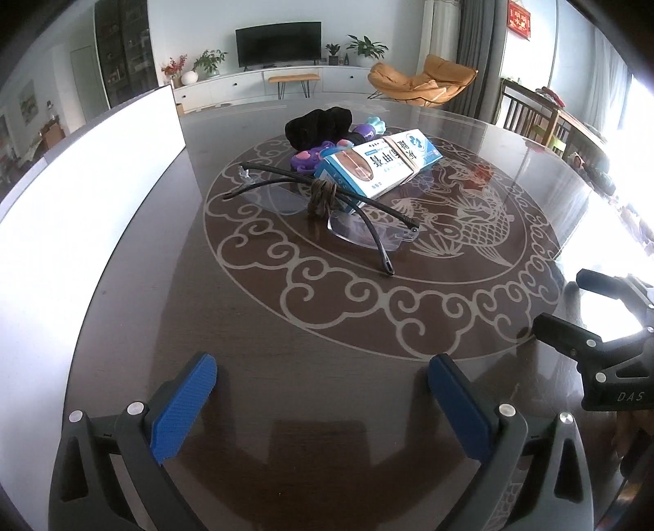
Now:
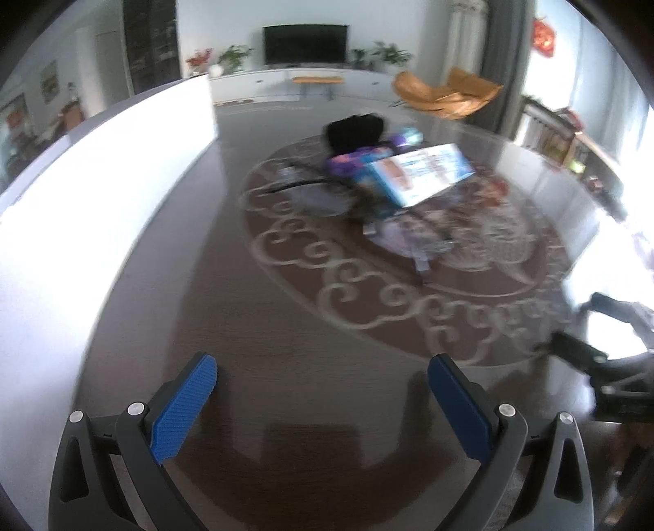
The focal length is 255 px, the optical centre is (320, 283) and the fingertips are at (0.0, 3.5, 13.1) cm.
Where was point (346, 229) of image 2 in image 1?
[309, 228]
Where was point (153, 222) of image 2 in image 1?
[125, 236]
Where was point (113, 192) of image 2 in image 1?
[90, 211]
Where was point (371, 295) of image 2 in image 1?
[335, 292]
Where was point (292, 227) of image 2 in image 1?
[254, 229]
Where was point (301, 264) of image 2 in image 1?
[263, 266]
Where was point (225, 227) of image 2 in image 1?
[196, 234]
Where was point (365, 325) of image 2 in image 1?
[328, 323]
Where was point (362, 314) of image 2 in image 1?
[325, 312]
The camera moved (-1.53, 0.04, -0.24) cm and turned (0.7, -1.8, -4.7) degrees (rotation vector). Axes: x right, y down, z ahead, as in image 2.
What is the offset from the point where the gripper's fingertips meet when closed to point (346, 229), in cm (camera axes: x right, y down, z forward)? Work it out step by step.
In image 1: (309, 228)
Lens distortion: small
With the camera's turn undone = (309, 228) rotated by (-0.7, 1.8, 4.7) degrees = (321, 231)
Shift in x = 321 - 346 = -25 px
Pixels from centre = 321 - 320 = 1 px
Depth = (focal length × move right - pixels from centre × move ahead) / shift = (255 × (-1.53) - 1 × (-0.24)) / (-25) = (-390.15 - (-0.24)) / (-25) = -389.91 / (-25) = 15.6 cm
Right of the camera = (x - centre x) × depth / focal length = (346 - 320) × 15.6 / 255 = 1.6 cm
Down from the camera = (y - centre y) × depth / focal length = (229 - 283) × 15.6 / 255 = -3.3 cm
Offset = (right, down, depth) - fingertips = (1.6, -3.3, 15.6) - (0.0, 3.5, 13.1) = (1.6, -6.8, 2.5) cm
Is that point where the fingertips would close? no
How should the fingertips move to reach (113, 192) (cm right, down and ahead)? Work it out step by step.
In image 1: (90, 211)
Lens distortion: too large to triangulate
Depth ≈ 13.0 cm
Right of the camera ≈ -15.1 cm
Down from the camera ≈ -6.6 cm
Offset = (right, down, depth) - fingertips = (-15.1, -6.6, 13.0) - (0.0, 3.5, 13.1) = (-15.1, -10.1, -0.1) cm
Is that point where the fingertips would close? no
